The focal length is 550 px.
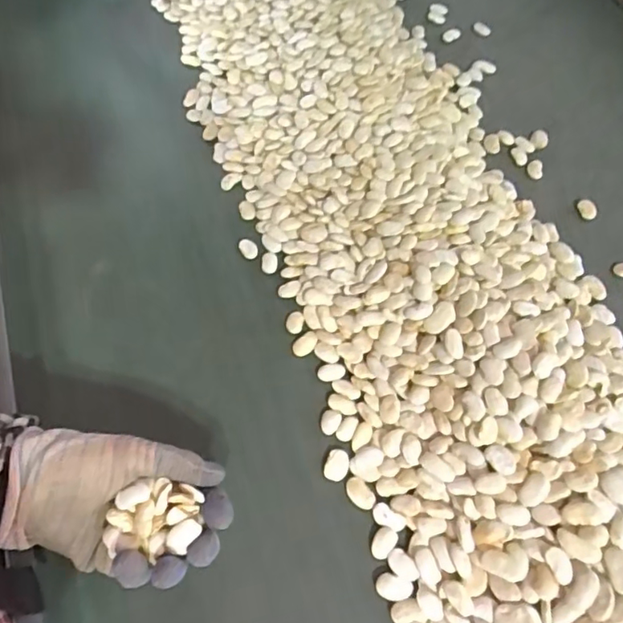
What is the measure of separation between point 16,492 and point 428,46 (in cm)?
62.4

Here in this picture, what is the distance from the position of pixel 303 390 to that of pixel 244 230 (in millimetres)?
176

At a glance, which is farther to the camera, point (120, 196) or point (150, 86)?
point (150, 86)

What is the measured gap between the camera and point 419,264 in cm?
48.9

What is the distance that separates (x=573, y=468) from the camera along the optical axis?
0.403 meters

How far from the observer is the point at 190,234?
0.542 m

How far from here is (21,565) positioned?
1.208 feet

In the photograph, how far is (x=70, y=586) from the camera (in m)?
0.393

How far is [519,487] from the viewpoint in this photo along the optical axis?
407 millimetres

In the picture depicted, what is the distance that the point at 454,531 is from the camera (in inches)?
15.94

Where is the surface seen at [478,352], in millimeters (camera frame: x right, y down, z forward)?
(136, 34, 453)

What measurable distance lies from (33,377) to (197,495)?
19.7 cm

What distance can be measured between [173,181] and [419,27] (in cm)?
35.6

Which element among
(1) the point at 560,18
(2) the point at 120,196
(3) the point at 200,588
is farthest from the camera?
(1) the point at 560,18

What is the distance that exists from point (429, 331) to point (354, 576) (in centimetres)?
20.2

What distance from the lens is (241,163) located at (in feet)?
1.899

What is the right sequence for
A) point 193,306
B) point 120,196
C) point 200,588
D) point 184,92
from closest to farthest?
point 200,588 → point 193,306 → point 120,196 → point 184,92

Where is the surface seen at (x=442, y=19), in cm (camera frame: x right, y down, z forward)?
(16.3, -36.1, 68.5)

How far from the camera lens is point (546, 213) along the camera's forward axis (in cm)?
55.2

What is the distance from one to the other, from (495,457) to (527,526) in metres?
0.051

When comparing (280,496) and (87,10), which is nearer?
(280,496)

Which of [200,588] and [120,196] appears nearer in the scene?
[200,588]

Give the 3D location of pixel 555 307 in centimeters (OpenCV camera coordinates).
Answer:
(21.4, -0.3, 48.6)
